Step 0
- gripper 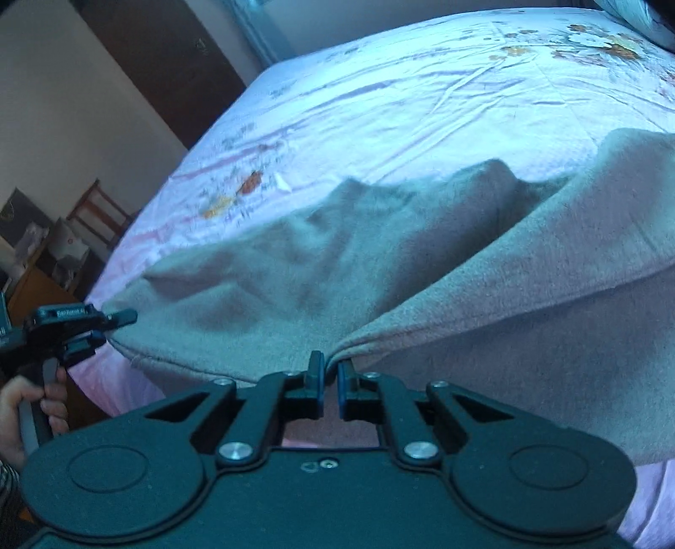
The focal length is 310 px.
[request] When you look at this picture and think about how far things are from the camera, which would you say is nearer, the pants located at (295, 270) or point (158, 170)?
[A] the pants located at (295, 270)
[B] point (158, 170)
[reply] A
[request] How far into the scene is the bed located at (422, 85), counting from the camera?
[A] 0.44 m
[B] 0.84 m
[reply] A
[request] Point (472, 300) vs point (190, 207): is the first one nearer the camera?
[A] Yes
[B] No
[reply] A
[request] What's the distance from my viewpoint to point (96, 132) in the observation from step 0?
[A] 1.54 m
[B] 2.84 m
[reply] A
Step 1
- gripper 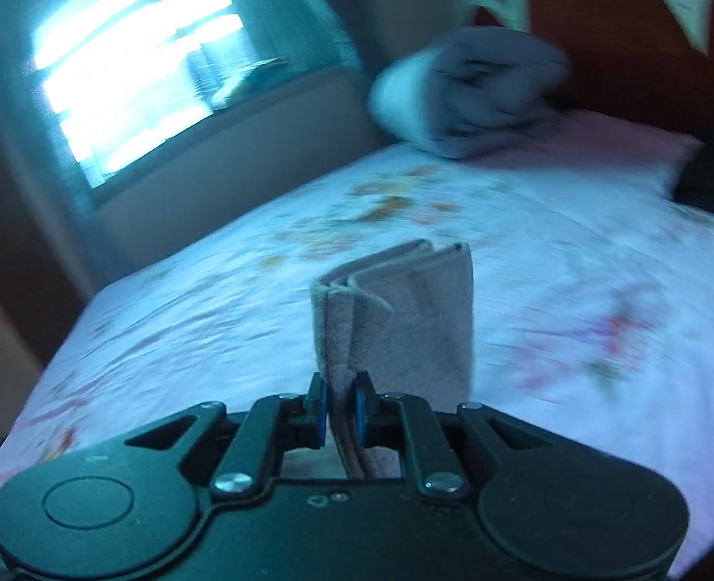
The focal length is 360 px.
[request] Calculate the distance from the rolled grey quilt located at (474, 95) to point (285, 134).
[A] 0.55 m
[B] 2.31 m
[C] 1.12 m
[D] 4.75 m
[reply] C
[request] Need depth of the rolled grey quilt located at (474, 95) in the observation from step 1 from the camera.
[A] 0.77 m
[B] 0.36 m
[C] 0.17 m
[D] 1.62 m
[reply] A
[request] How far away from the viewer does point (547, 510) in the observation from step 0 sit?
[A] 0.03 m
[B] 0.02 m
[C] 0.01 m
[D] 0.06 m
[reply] A
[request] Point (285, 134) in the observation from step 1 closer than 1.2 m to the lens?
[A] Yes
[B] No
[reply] B
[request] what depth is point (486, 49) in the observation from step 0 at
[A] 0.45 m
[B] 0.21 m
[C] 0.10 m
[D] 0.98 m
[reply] A
